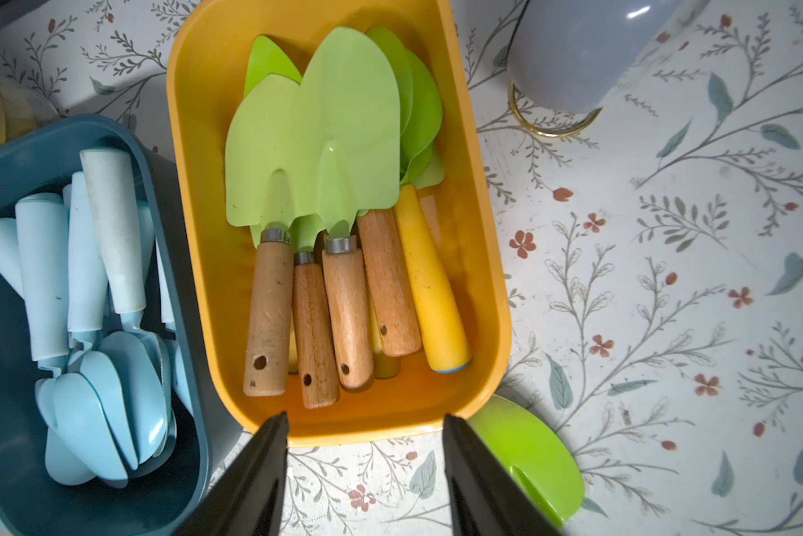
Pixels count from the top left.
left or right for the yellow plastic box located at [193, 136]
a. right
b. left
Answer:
b
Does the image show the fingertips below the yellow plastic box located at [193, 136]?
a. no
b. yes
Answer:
b
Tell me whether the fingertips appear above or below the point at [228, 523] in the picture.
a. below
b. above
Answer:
b
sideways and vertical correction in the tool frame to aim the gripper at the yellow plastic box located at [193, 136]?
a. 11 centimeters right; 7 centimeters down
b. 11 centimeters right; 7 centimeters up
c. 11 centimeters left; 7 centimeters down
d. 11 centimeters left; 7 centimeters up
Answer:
d
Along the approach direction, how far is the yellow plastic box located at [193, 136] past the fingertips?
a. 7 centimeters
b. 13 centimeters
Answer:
b
